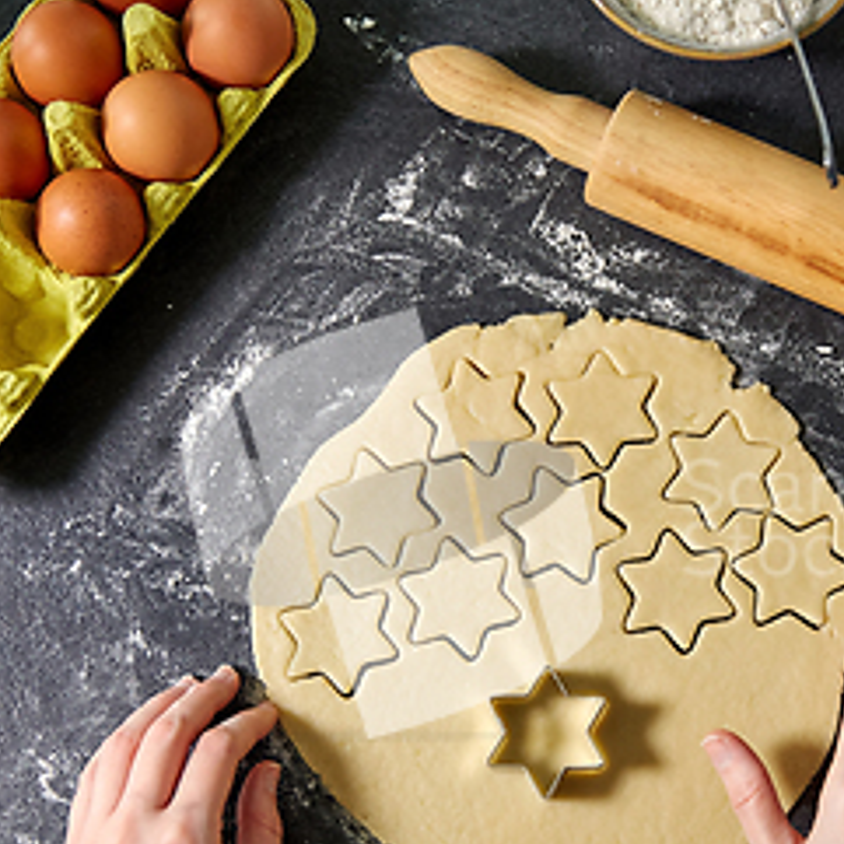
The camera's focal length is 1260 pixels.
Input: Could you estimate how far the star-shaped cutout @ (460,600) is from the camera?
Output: Roughly 20.8 inches.
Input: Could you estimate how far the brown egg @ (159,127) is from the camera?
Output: Roughly 19.6 inches.
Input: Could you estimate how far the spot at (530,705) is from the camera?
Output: Roughly 20.6 inches.
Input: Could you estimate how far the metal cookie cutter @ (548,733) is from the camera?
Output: Roughly 20.4 inches.
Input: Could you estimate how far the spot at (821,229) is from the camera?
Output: Roughly 19.4 inches.
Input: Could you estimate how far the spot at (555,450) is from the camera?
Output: Roughly 21.0 inches.
